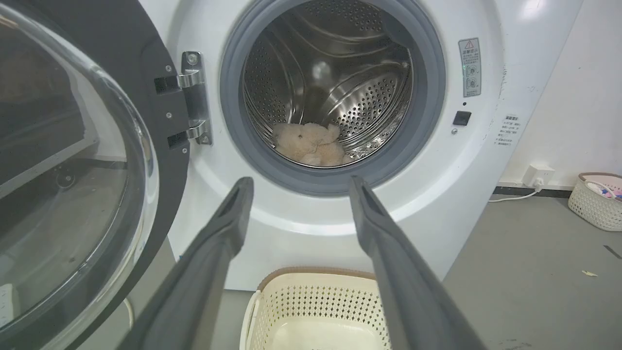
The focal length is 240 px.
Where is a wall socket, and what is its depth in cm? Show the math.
Location: (538, 171)
Endpoints: (526, 170), (548, 181)
Size in pixels = sqrt((548 - 526)^2 + (181 - 170)^2) = 25 px
True size ≈ 10.5 cm
Distance from the camera = focal length * true size / size in pixels = 240 * 10.5 / 25 = 100.8 cm
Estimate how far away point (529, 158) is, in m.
0.969
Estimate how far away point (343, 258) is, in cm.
49.9
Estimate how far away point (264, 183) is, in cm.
43.8
